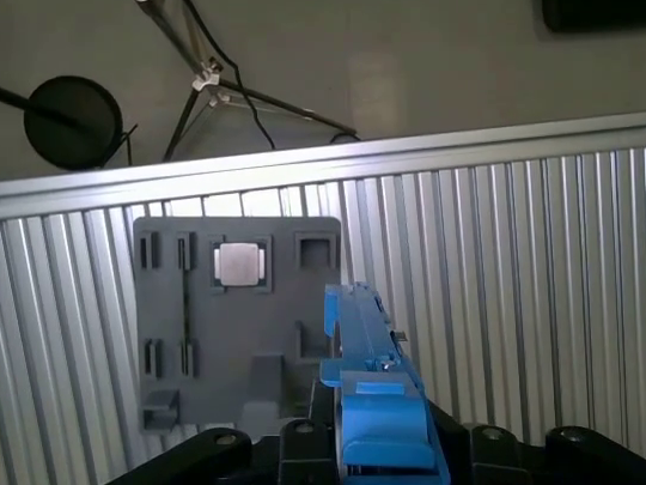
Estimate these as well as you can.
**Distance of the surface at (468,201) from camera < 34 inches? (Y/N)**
Y.

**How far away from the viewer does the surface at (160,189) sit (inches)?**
From the lens, the surface at (160,189) is about 18.8 inches away.

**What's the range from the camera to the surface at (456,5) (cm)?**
The surface at (456,5) appears at a camera distance of 132.4 centimeters.

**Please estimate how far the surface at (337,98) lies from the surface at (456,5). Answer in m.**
The surface at (337,98) and the surface at (456,5) sit about 0.430 meters from each other.

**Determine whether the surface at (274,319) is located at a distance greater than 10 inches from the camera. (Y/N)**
Y.

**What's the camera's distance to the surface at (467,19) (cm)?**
In camera coordinates, the surface at (467,19) has a depth of 132.7 centimeters.

